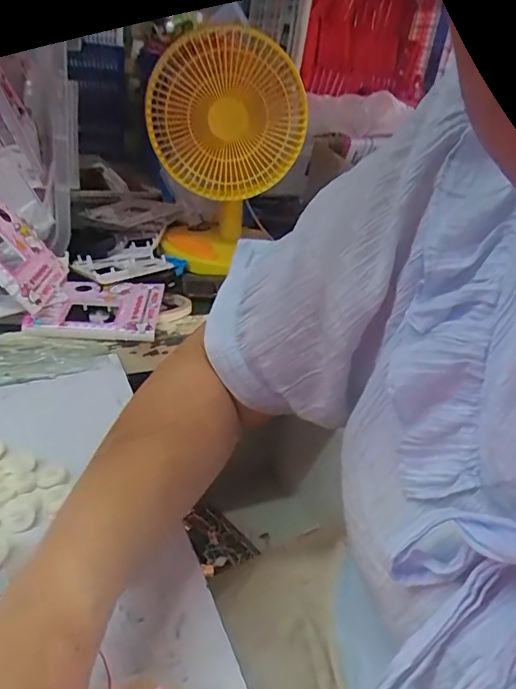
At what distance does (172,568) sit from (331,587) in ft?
0.466

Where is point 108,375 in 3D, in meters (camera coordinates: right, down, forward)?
(-0.161, 0.033, 0.556)

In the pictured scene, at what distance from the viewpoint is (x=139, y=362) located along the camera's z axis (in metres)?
0.604

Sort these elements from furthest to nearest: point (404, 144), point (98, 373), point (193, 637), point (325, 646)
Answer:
1. point (98, 373)
2. point (325, 646)
3. point (193, 637)
4. point (404, 144)

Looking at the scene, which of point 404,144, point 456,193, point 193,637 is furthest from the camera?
point 193,637

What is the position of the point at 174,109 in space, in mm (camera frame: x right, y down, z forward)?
(-108, -304, 670)

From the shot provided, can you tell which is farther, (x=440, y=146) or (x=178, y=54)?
(x=178, y=54)

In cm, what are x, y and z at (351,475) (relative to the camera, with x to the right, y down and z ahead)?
(5.7, 7.9, 31.3)

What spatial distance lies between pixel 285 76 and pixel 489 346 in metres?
0.579

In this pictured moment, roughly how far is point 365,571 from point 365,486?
0.156ft

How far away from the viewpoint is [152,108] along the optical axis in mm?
692

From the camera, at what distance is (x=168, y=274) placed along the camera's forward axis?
69.9 centimetres

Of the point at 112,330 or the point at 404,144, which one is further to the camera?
the point at 112,330

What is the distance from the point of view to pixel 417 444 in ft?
0.857

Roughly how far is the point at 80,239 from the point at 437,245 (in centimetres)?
66.5

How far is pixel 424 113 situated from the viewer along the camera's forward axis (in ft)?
0.848

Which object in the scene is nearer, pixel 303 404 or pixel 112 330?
pixel 303 404

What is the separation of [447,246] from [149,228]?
0.701 meters

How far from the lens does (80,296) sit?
2.056 feet

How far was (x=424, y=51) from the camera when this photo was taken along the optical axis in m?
2.241

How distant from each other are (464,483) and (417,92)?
7.911 ft

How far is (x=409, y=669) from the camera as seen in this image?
0.249 meters

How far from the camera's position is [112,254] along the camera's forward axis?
2.527ft
